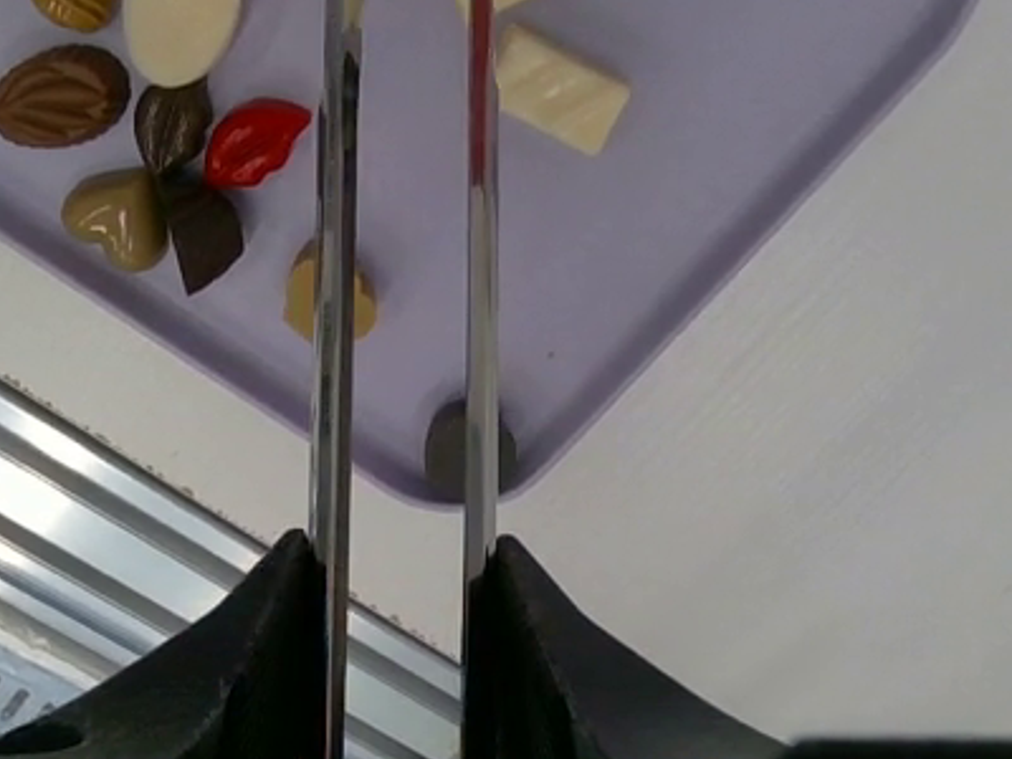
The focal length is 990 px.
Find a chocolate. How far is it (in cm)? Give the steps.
Pixel: (64, 97)
Edge pixels: (47, 52), (70, 145)
Size in pixels = √((70 − 47)² + (145 − 52)²) = 96 px
Physical size ≈ 2.3 cm
Depth = focal length × physical size / size in pixels = 990 × 2.3 / 96 = 23.7 cm
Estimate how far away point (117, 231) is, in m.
0.268
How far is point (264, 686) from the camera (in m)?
0.089
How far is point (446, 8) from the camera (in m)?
0.251
